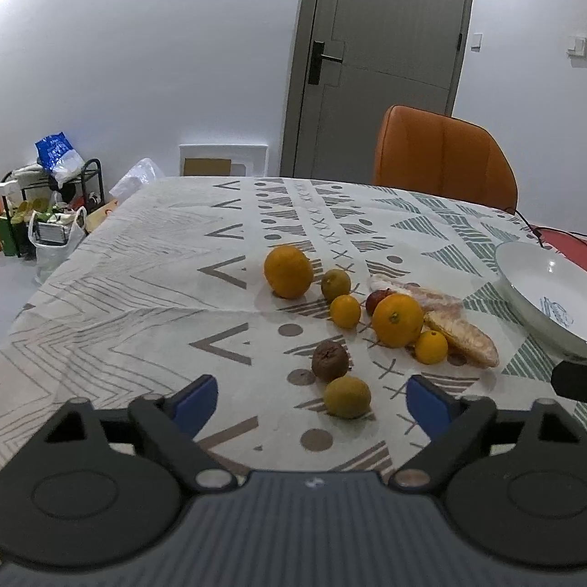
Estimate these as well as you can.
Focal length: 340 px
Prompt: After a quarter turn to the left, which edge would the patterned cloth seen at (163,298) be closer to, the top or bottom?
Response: bottom

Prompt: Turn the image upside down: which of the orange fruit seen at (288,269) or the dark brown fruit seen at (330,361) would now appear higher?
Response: the dark brown fruit

